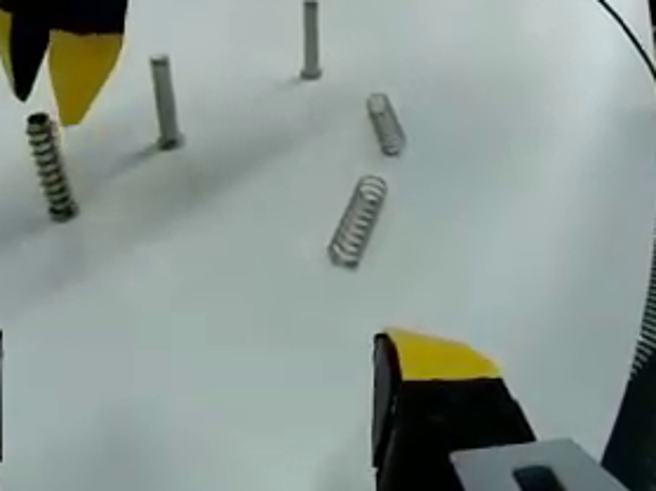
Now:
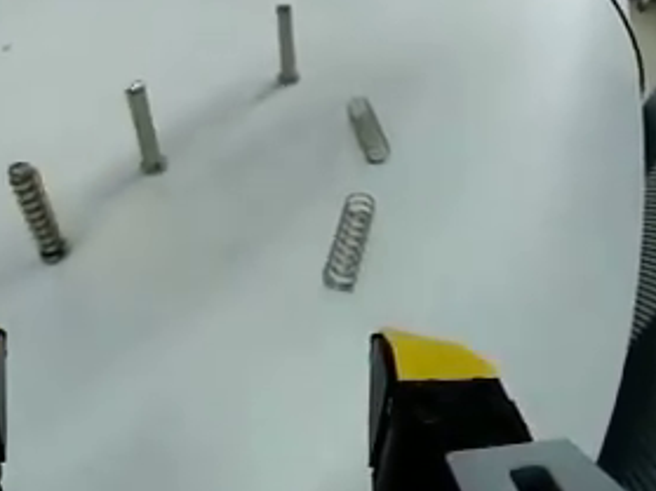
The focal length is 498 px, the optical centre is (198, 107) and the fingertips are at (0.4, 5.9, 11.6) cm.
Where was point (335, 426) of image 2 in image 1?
[336, 408]
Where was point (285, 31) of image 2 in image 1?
[311, 27]
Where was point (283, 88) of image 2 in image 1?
[305, 83]
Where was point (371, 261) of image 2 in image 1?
[378, 241]
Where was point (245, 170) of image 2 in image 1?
[261, 151]
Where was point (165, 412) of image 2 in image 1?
[167, 387]
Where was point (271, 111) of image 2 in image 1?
[291, 102]
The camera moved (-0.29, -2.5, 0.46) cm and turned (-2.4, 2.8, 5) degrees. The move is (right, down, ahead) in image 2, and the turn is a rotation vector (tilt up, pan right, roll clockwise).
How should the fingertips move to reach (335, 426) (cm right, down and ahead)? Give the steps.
In image 1: (336, 408)
Lens distortion: too large to triangulate
Estimated depth ≈ 14.9 cm
Right of the camera ≈ 5.0 cm
Down from the camera ≈ 11.6 cm
From the fingertips = (right, down, depth) - fingertips = (5.0, 11.6, 14.9) - (0.4, 5.9, 11.6) = (4.6, 5.7, 3.3) cm
Between the fingers? no
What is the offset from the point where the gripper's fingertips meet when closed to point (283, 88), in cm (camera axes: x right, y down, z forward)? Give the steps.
In image 1: (305, 83)
Lens distortion: small
Without the rotation = (305, 83) rotated by (2.4, -2.8, -5) degrees = (277, 54)
Shift in y = 54 - 88 = -34 px
Pixels from centre = 54 - 107 = -53 px
Depth = (focal length · move down - pixels from centre · move ahead) / shift = (498 · (-2.5) - (-53) · 0.46) / (-34) = (-1245 - (-24.38)) / (-34) = -1220.62 / (-34) = 35.9 cm
Right of the camera = (x - centre x) · depth / focal length = (283 - 198) · 35.9 / 498 = 6.1 cm
Down from the camera = (y - centre y) · depth / focal length = (88 - 107) · 35.9 / 498 = -1.4 cm
From the fingertips = (right, down, depth) - fingertips = (6.1, -1.4, 35.9) - (0.4, 5.9, 11.6) = (5.7, -7.3, 24.3) cm
Between the fingers? no
